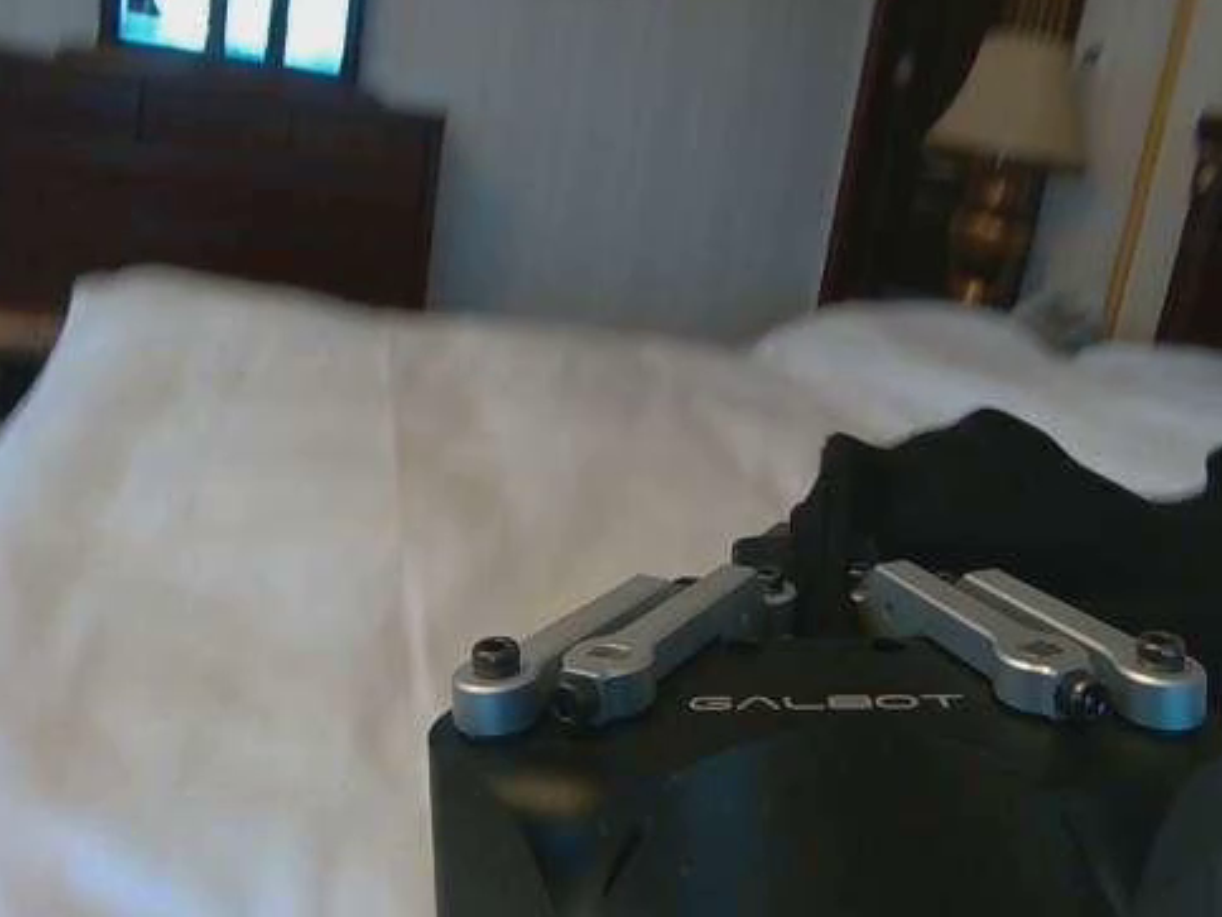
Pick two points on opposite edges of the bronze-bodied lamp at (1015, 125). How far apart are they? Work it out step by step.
Real size ≈ 63.3 cm
Edge pixels: (949, 264), (1056, 41)
Size in the image = √((1056 − 949)² + (264 − 41)²) = 247 px
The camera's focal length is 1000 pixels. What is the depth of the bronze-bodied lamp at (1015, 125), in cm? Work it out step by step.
Distance = focal length × real size / size in the image = 1000 × 63.3 / 247 = 256.3 cm
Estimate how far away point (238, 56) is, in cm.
296.3
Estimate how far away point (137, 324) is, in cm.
120.2
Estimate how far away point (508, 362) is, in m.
1.29
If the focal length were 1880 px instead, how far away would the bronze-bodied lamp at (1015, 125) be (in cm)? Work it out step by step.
Distance = focal length × real size / size in the image = 1880 × 63.3 / 247 = 481.8 cm
